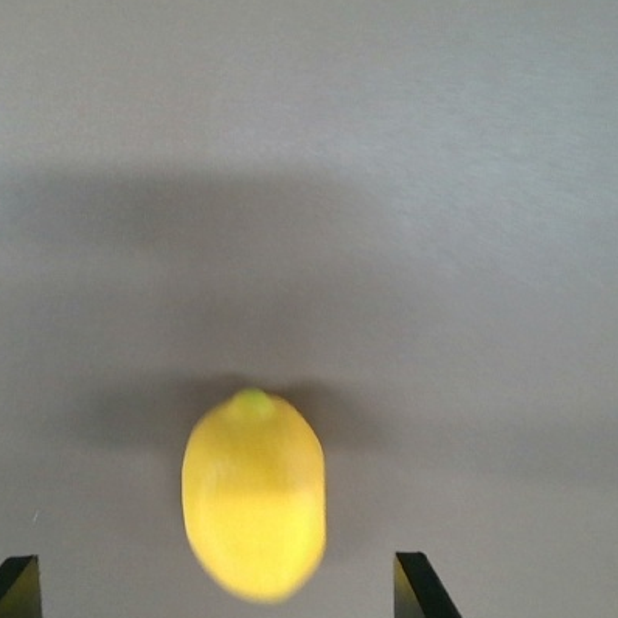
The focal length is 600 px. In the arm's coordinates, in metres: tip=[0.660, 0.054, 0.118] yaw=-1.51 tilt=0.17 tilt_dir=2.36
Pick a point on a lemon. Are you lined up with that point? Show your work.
Lemon: at (255, 466)
Spot straight below the gripper: (248, 465)
Error right in the image ≈ 0.003 m
Error up in the image ≈ 0.000 m
Image right, in the arm's axes = (cos(yaw), sin(yaw)) = (cos(-1.51), sin(-1.51)) = (0.061, -0.998)
Image up, in the arm's axes = (-sin(yaw), cos(yaw)) = (0.998, 0.061)
Move = error right × image right + error up × image up = 0.003 × (0.061, -0.998) + 0.000 × (0.998, 0.061) = (0.000, -0.003) m
Goal = tip + move = (0.660, 0.054) + (0.000, -0.003) = (0.660, 0.051) m
Length of the move = √(0.000² + (-0.003)²) = 0.003 m
Lined up (within 0.02 m)? 0.003 < 0.02, so yes
